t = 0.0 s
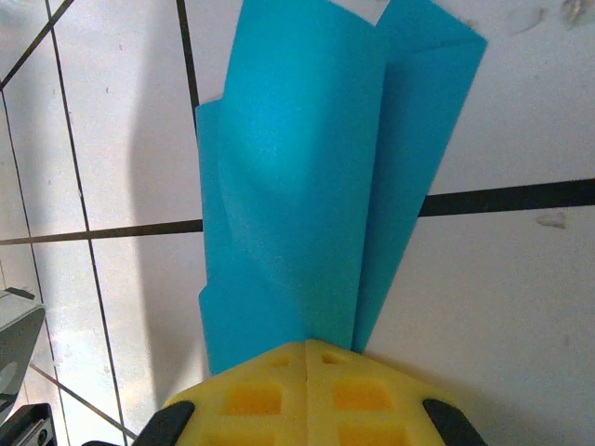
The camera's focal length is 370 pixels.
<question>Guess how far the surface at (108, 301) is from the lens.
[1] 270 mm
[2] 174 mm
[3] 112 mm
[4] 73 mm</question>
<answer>[2] 174 mm</answer>
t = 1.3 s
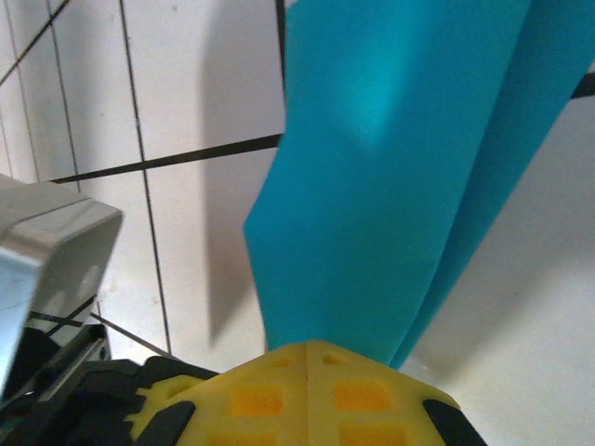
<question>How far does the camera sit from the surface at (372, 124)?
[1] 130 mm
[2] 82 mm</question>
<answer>[2] 82 mm</answer>
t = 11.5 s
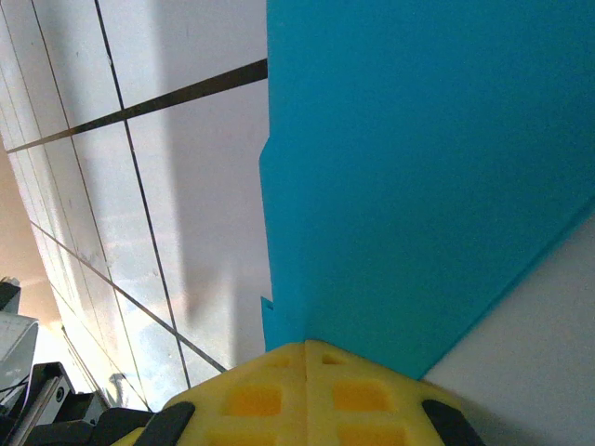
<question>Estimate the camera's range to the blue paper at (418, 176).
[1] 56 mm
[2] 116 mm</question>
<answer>[1] 56 mm</answer>
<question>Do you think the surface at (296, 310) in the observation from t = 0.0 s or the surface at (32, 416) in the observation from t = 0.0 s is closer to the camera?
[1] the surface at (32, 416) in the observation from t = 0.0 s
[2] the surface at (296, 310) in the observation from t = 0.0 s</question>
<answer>[2] the surface at (296, 310) in the observation from t = 0.0 s</answer>
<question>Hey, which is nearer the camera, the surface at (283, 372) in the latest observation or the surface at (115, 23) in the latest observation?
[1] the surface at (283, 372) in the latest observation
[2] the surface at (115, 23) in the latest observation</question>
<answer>[1] the surface at (283, 372) in the latest observation</answer>
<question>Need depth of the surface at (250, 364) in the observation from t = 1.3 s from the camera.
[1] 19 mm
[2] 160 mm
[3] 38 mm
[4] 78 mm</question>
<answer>[4] 78 mm</answer>
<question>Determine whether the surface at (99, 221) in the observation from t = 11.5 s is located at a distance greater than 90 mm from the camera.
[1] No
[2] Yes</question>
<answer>[2] Yes</answer>
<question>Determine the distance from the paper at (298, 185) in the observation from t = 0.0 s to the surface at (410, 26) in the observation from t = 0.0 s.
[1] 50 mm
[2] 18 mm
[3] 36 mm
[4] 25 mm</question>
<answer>[3] 36 mm</answer>
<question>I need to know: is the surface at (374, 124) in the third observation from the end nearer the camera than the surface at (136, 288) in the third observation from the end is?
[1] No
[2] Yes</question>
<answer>[2] Yes</answer>
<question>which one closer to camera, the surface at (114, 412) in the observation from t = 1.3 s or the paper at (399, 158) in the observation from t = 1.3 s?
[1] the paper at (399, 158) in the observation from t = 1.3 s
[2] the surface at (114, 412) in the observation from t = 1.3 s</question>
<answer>[1] the paper at (399, 158) in the observation from t = 1.3 s</answer>
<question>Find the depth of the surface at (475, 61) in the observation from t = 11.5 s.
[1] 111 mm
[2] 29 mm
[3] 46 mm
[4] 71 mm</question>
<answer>[3] 46 mm</answer>
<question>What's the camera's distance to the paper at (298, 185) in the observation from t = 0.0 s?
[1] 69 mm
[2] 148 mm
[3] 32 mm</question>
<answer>[1] 69 mm</answer>
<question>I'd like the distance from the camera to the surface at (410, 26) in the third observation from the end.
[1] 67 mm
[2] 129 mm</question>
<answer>[1] 67 mm</answer>
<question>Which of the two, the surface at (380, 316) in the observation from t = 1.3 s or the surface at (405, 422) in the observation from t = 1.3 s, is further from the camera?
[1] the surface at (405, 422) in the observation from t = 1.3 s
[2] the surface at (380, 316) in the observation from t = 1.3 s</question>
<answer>[2] the surface at (380, 316) in the observation from t = 1.3 s</answer>
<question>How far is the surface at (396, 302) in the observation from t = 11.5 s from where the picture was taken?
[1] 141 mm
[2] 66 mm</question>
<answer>[2] 66 mm</answer>
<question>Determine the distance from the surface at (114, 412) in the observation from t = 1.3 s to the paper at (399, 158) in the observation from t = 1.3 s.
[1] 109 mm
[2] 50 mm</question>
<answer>[1] 109 mm</answer>
